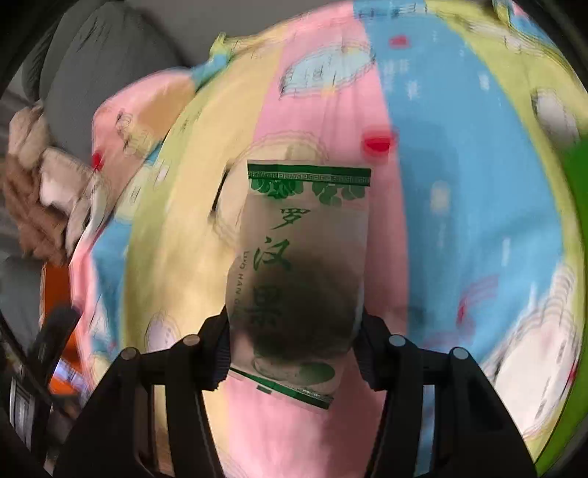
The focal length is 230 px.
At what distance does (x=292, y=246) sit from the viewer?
0.101 meters

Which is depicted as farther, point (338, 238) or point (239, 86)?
point (239, 86)

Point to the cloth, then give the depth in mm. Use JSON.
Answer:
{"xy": [459, 184], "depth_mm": 110}

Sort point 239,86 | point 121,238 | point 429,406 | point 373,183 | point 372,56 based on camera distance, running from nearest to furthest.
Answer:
1. point 429,406
2. point 373,183
3. point 372,56
4. point 239,86
5. point 121,238

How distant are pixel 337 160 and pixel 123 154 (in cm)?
34.1

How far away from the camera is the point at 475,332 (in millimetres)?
87

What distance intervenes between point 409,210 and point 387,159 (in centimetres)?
3.9

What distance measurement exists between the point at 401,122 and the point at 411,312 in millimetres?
130

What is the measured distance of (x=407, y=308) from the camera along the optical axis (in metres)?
0.109

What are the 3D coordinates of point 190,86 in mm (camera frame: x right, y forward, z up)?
(-186, 303, 272)

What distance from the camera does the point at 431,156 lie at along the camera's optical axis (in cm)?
12.2

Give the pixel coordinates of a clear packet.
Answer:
[305,228]

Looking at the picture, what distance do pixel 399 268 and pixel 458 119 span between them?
12.2 centimetres

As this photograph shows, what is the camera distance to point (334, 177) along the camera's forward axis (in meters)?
0.113

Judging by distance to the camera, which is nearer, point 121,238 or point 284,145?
point 284,145

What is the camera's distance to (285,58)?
231 millimetres

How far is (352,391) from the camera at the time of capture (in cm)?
10.9

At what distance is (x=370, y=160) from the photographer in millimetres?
140

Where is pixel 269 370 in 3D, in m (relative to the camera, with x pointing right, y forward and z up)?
(-0.013, 0.097, -0.064)
